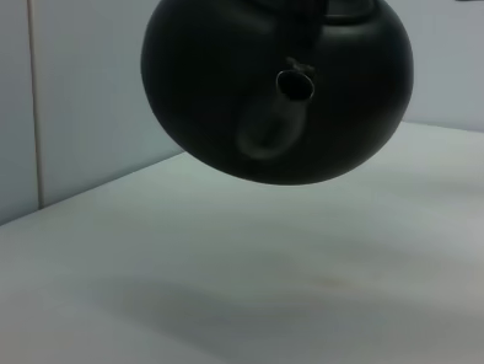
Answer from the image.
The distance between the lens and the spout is 29.4 cm.
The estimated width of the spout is 2.3 cm.
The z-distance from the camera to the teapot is 29.4 cm.
